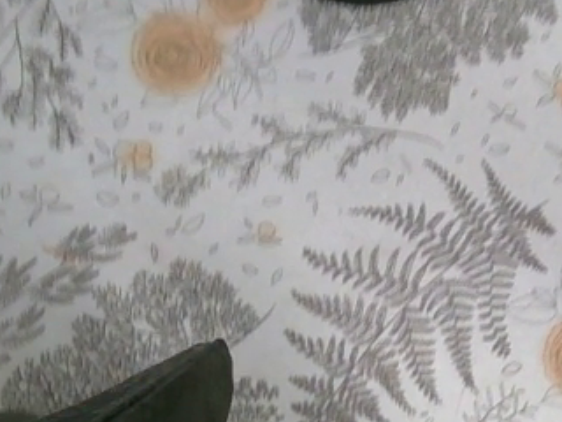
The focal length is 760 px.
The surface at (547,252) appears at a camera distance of 0.347 m.
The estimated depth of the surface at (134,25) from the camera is 0.377 m.
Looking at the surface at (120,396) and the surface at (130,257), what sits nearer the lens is the surface at (120,396).
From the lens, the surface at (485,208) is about 0.353 m away.
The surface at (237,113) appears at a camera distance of 0.367 m.
